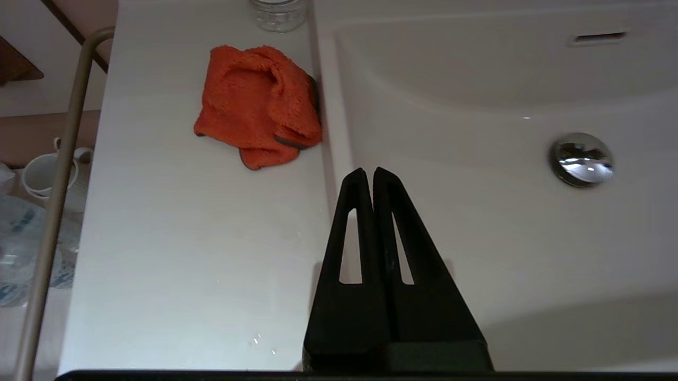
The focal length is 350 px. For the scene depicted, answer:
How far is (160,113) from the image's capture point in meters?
0.355

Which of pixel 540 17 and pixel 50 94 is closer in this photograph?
pixel 540 17

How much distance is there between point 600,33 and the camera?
37.4 centimetres

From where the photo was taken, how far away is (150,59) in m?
0.382

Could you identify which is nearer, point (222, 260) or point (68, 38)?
point (222, 260)

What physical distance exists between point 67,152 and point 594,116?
24.29 inches

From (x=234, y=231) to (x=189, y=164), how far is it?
84 millimetres

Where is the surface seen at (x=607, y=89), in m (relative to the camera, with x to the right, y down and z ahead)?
(0.332, -0.132, 0.424)

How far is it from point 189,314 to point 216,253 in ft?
0.174

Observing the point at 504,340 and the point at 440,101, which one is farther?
the point at 440,101

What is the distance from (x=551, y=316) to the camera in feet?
1.088

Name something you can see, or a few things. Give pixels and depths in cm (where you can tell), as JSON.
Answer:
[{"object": "orange-red towel", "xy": [259, 105], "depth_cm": 31.8}, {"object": "sink basin", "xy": [476, 211], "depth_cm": 37.9}, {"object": "counter", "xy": [185, 238], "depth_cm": 30.5}, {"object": "metal rail", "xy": [53, 201]}]

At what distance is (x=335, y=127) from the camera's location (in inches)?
11.53

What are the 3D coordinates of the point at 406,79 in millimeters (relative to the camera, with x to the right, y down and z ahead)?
(77, -136, 401)

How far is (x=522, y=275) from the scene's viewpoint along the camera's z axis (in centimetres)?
35.0

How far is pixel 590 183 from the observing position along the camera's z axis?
39.6cm

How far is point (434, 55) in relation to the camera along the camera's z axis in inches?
15.09

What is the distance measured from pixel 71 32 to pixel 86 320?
401 mm
